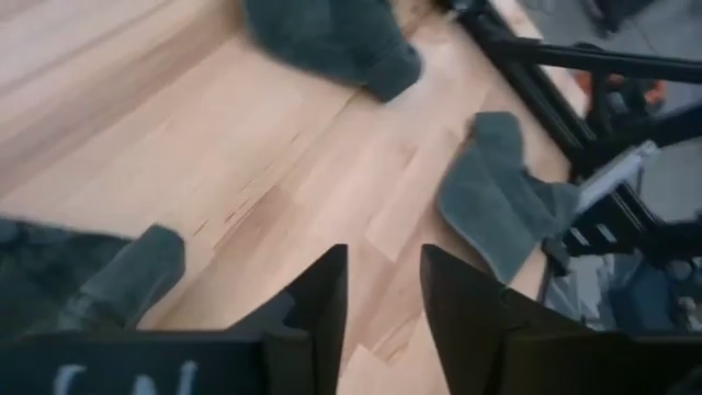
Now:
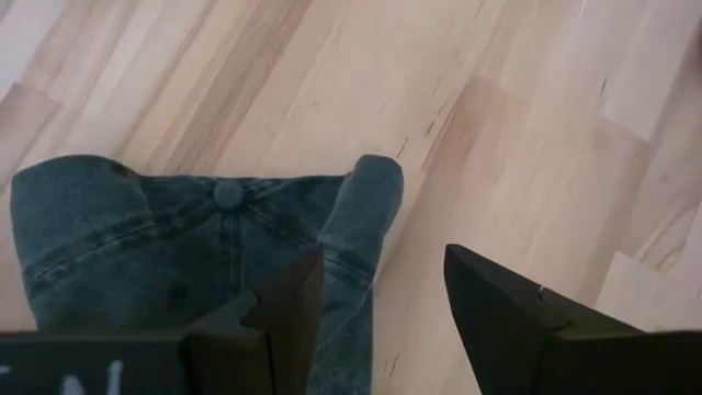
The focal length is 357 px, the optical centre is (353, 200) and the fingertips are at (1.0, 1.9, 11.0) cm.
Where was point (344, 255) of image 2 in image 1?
[98, 306]
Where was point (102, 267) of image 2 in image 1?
out of view
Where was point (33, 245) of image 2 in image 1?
out of view
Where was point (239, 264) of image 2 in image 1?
out of view
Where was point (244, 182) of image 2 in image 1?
[23, 224]
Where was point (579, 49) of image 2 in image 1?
[358, 189]
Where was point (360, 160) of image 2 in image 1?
[149, 228]
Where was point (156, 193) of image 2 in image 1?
out of view
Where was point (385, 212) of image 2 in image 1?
[157, 275]
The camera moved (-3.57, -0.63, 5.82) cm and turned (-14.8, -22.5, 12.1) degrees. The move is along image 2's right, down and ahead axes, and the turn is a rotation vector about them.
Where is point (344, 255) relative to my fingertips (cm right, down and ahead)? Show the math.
In image 1: (98, 306)
Lens distortion: small
Without the rotation = (98, 306) rotated by (14.8, 22.5, -12.1) degrees = (289, 229)
Shift in x = 289 − 344 = -55 px
Pixels from centre = 289 − 353 = -64 px
Depth = (focal length × move right − pixels from centre × move ahead) / shift = (357 × (-3.57) − (-64) × 5.82) / (-55) = (-1274.49 − (-372.48)) / (-55) = -902.01 / (-55) = 16.4 cm
Right of the camera = (x − centre x) × depth / focal length = (344 − 353) × 16.4 / 357 = -0.4 cm
Down from the camera = (y − centre y) × depth / focal length = (255 − 200) × 16.4 / 357 = 2.5 cm
Offset = (right, down, depth) − fingertips = (-0.4, 2.5, 16.4) − (1.0, 1.9, 11.0) = (-1.4, 0.6, 5.4) cm
Would the fingertips close on that exact spot? no
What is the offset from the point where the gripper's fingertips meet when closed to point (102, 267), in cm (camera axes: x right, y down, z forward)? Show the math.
In image 1: out of view, so can't triangulate
Depth ≈ 14.9 cm
Right of the camera = (x − centre x) × depth / focal length = (102 − 353) × 14.9 / 357 = -10.5 cm
Down from the camera = (y − centre y) × depth / focal length = (267 − 200) × 14.9 / 357 = 2.8 cm
Offset = (right, down, depth) − fingertips = (-10.5, 2.8, 14.9) − (1.0, 1.9, 11.0) = (-11.5, 0.9, 3.9) cm
Would the fingertips close on that exact spot? no
